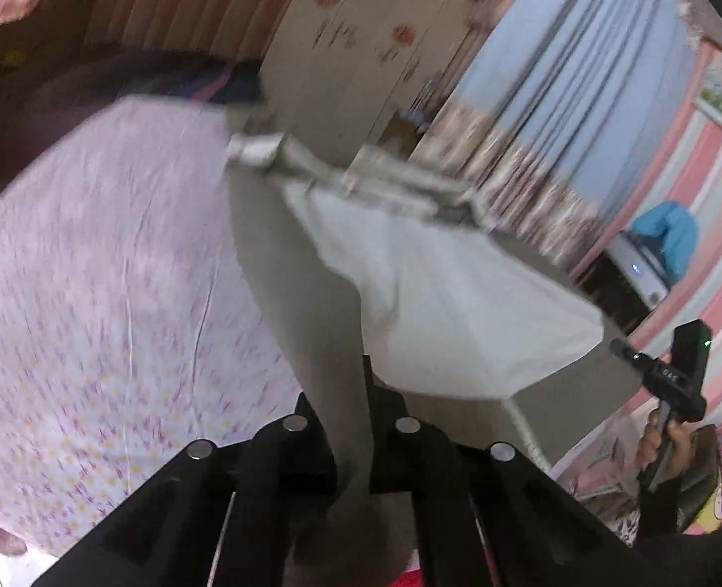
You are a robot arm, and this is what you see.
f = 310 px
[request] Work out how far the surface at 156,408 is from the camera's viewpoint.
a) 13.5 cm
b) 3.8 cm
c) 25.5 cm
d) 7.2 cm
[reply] a
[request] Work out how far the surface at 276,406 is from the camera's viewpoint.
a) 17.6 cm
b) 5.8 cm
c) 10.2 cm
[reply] a
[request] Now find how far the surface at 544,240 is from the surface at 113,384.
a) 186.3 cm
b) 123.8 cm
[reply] b
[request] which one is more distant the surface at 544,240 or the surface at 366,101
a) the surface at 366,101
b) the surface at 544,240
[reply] a
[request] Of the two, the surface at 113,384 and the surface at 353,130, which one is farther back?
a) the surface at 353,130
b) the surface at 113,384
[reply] a
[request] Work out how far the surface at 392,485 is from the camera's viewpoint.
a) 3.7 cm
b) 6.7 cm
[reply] b
